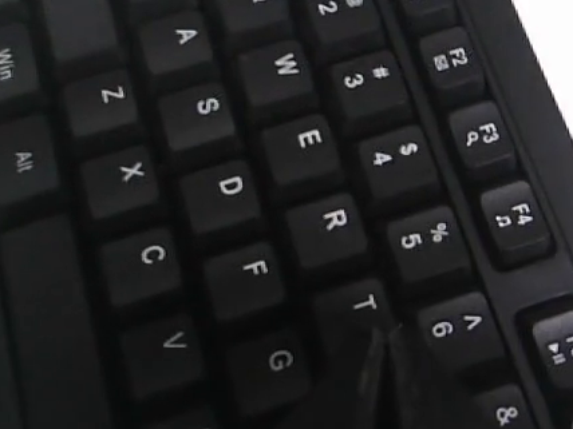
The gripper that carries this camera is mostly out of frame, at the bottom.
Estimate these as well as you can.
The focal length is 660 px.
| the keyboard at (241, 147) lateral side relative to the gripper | left |
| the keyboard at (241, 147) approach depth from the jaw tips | 4 cm |
